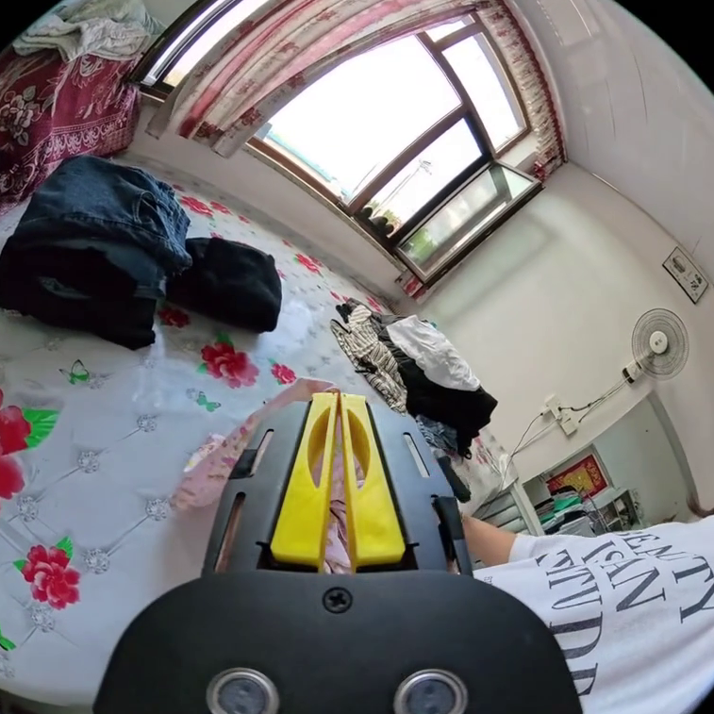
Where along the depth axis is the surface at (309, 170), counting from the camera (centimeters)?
Approximately 203.6 centimeters

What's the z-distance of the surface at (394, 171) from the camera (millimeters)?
Approximately 2312 millimeters

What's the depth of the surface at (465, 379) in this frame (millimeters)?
Approximately 1379 millimeters

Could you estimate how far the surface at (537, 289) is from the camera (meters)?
Approximately 2.323 meters

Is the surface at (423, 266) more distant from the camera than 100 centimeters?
Yep

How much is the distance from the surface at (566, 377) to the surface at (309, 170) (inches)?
Approximately 115.3 inches

